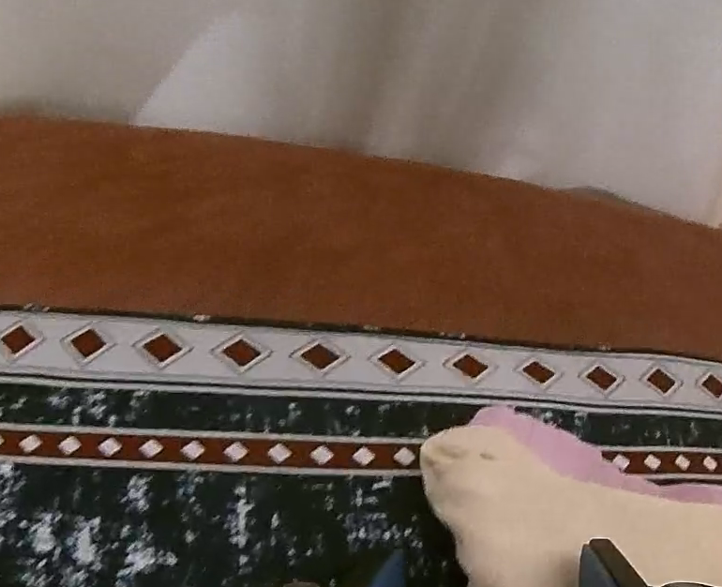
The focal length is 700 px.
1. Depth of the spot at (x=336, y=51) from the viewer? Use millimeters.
248
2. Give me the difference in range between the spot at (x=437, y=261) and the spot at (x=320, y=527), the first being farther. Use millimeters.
73
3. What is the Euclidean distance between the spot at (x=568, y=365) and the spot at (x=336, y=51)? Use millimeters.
139
